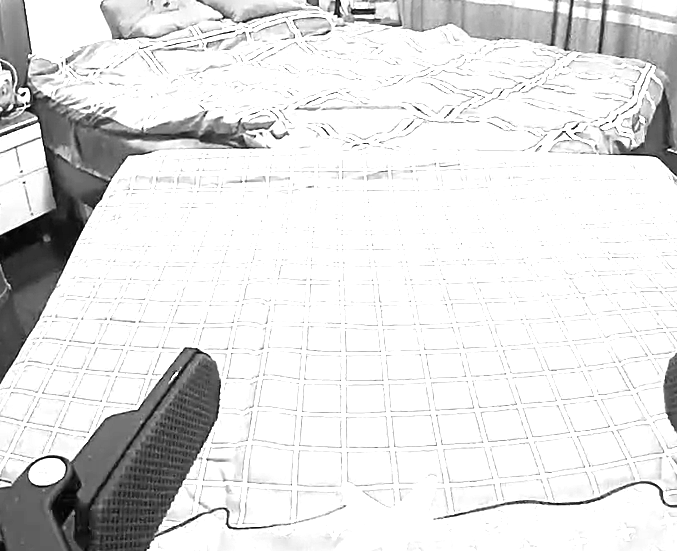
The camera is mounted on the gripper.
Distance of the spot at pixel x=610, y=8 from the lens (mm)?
2582

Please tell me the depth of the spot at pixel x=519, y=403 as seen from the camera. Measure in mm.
324

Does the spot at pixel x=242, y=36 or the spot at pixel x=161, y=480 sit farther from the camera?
spot at pixel x=242, y=36

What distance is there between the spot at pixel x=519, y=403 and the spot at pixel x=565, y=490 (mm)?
70

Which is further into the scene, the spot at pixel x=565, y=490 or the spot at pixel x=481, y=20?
spot at pixel x=481, y=20

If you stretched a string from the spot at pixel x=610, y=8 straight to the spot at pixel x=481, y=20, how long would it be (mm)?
837

